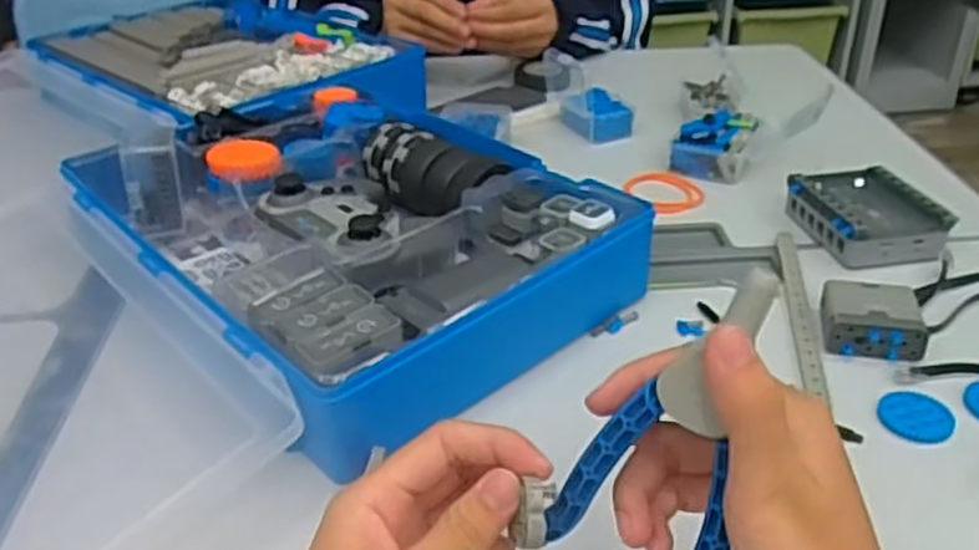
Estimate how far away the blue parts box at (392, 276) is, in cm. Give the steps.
Endpoints: (81, 246), (651, 246)
True size: about 39.8 cm
Size in the image = 651 - 81 = 570 px
Focal length: about 870 px
Distance from the camera = focal length * true size / size in the image = 870 * 39.8 / 570 = 60.7 cm
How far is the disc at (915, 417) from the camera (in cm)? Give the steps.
Endpoints: (877, 402), (953, 433)
True size: about 4.6 cm
Size in the image = sqrt((953 - 877)^2 + (433 - 402)^2) = 82 px
Distance from the camera = focal length * true size / size in the image = 870 * 4.6 / 82 = 48.8 cm
